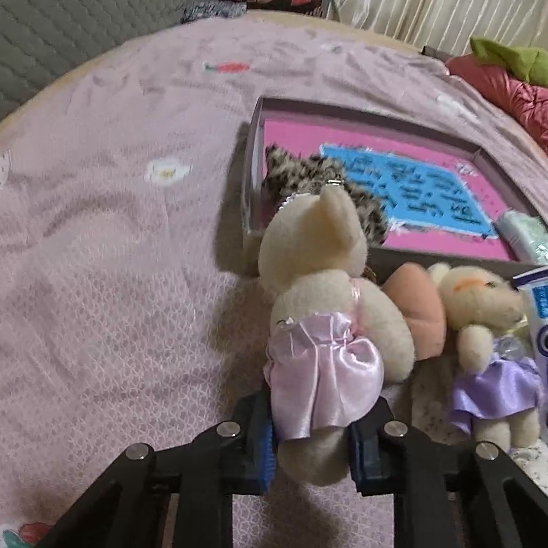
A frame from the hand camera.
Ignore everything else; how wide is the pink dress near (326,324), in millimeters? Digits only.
35
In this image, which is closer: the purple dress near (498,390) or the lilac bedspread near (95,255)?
purple dress
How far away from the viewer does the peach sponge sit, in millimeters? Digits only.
127
